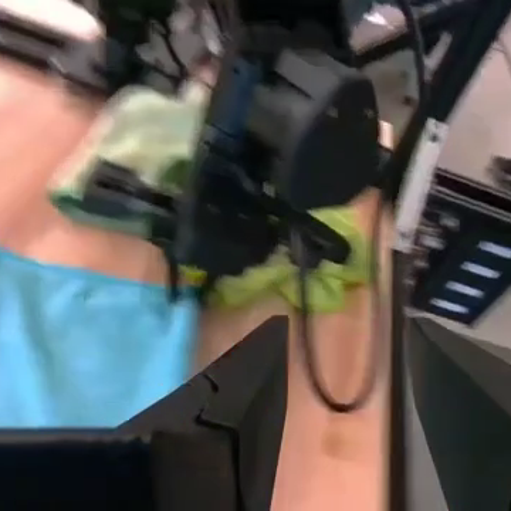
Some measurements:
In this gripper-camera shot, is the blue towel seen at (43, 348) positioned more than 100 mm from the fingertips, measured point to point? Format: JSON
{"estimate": true}
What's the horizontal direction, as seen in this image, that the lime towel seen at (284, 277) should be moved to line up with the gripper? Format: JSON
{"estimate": "right"}
